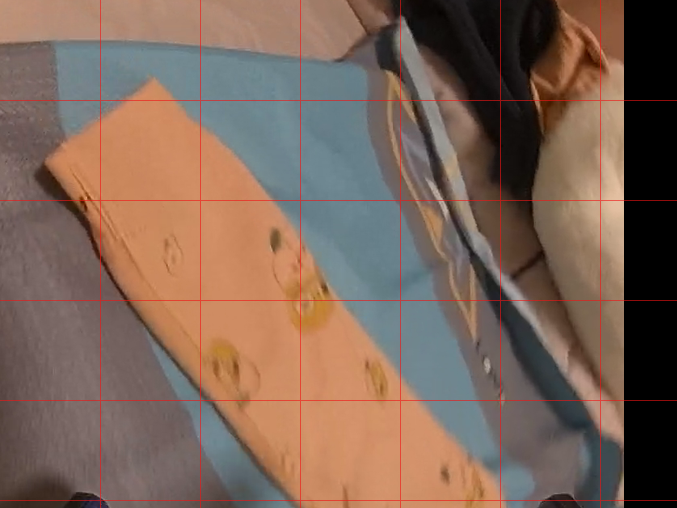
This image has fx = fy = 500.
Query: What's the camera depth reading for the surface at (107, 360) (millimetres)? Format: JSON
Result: {"estimate_mm": 135}
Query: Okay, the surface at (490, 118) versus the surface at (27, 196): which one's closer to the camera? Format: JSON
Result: {"estimate": "surface at (27, 196)"}
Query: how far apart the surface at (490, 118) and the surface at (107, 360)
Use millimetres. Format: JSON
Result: {"estimate_mm": 421}
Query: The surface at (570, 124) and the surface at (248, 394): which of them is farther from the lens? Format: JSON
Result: {"estimate": "surface at (570, 124)"}
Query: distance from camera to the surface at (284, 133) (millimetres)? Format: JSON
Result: {"estimate_mm": 251}
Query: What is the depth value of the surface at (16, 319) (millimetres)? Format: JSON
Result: {"estimate_mm": 118}
